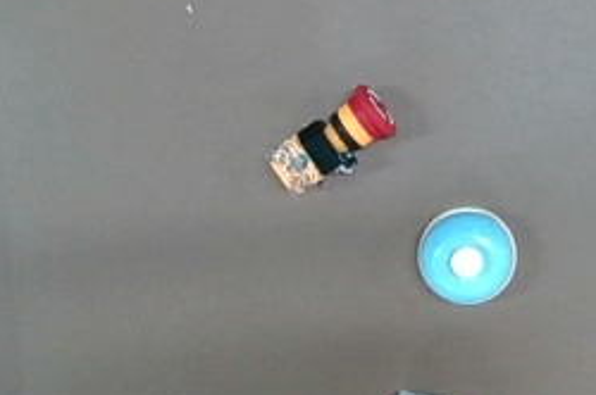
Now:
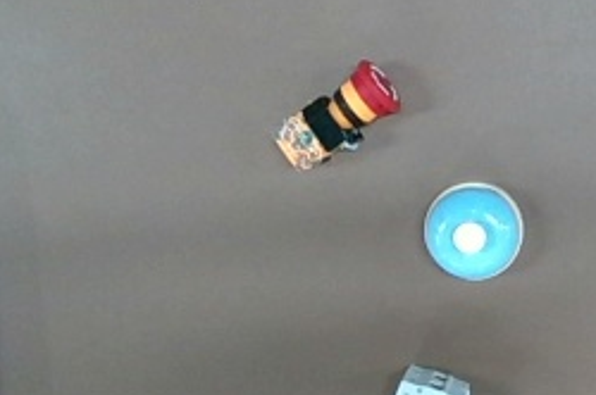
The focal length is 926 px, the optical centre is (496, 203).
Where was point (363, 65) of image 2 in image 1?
[360, 89]
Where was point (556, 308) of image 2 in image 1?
[548, 332]
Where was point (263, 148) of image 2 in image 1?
[256, 171]
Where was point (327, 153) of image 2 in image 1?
[322, 176]
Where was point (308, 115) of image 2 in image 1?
[304, 138]
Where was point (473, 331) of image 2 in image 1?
[464, 356]
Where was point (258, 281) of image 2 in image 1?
[246, 306]
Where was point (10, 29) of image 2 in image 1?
out of view
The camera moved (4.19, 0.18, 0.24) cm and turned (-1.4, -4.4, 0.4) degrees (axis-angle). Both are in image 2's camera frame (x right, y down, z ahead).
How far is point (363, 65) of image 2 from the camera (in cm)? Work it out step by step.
In image 1: (360, 89)
Lens distortion: small
Corrected for the turn = (360, 89) rotated by (1.4, 4.4, -0.4) degrees = (431, 68)
Parallax in x = 431 - 363 = 68 px
Pixels from centre = 431 - 496 = -65 px
Depth = (focal length * move right - pixels from centre * move ahead) / parallax = (926 * 4.19 - (-65) * 0.24) / 68 = (3879.94 - (-15.6)) / 68 = 3895.54 / 68 = 57.3 cm
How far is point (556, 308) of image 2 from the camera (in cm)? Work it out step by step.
In image 1: (548, 332)
Lens distortion: small
Corrected for the turn = (548, 332) rotated by (1.4, 4.4, -0.4) degrees = (620, 309)
Parallax in x = 620 - 556 = 64 px
Pixels from centre = 620 - 496 = 124 px
Depth = (focal length * move right - pixels from centre * move ahead) / parallax = (926 * 4.19 - 124 * 0.24) / 64 = (3879.94 - 29.76) / 64 = 3850.18 / 64 = 60.2 cm
